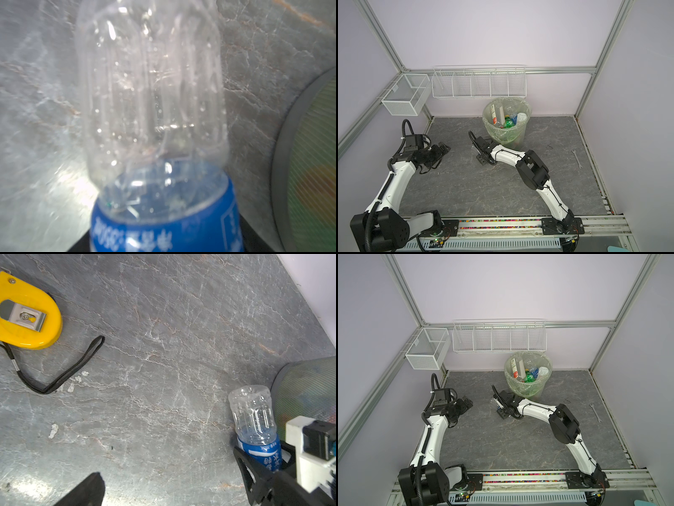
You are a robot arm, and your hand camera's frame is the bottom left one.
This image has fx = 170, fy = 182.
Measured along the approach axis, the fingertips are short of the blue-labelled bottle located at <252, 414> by 14.5 centimetres.
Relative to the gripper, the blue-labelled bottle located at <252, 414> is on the right.
